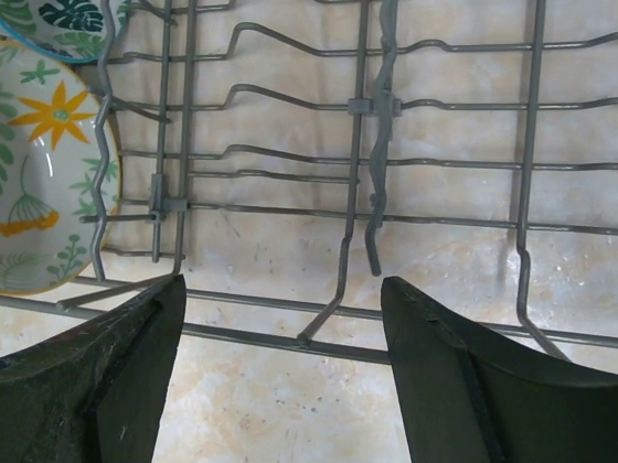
<question>I'd like the distance from the camera to the spot at (512, 24).</question>
<answer>around 21.5 centimeters</answer>
<question>Please verify whether the lens is less than 50 centimeters from the spot at (116, 125).</question>
<answer>yes</answer>
<question>the spot at (255, 45) vs the spot at (605, 311), which is further away</question>
<answer>the spot at (255, 45)</answer>
<question>depth from camera for the spot at (272, 180)</question>
<answer>around 24.7 centimeters</answer>
<question>how far between the spot at (512, 24) and the spot at (318, 171)</question>
<answer>around 12.2 centimeters</answer>
<question>Tell me the distance between the spot at (605, 311) and the spot at (272, 180).</question>
<answer>around 18.1 centimeters</answer>
<question>What is the distance between the camera and the spot at (318, 171)?</question>
<answer>around 24.1 centimeters</answer>
